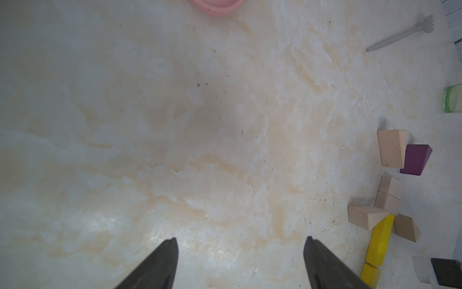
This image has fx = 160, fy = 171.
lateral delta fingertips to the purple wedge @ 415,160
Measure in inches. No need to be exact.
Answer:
The lateral shift required before the jaws line up with the purple wedge @ 415,160 is 13 in right.
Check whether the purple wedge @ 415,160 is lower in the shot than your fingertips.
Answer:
No.
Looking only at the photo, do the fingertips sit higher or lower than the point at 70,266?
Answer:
The fingertips are higher in the photo.
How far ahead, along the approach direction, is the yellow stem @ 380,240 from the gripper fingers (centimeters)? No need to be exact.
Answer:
Measured along the approach axis, the fingertips are short of the yellow stem @ 380,240 by 12 cm.
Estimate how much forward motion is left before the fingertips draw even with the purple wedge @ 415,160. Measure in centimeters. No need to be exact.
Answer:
Measured along the approach axis, the fingertips are short of the purple wedge @ 415,160 by 20 cm.
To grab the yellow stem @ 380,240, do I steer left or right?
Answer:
For alignment with the yellow stem @ 380,240, the direction of travel is right.
